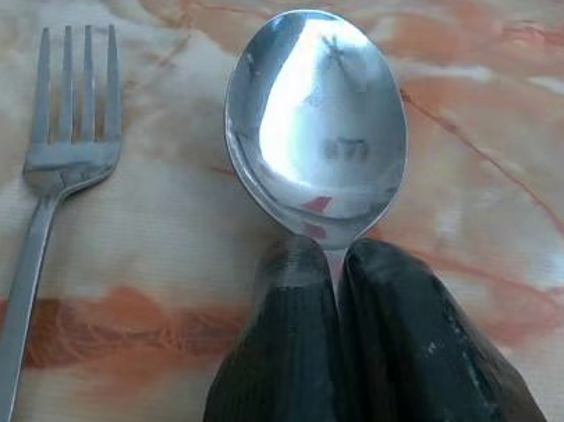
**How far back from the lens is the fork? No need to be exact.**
In camera coordinates, the fork has a depth of 143 mm.

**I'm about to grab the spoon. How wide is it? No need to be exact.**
The breadth of the spoon is about 48 mm.

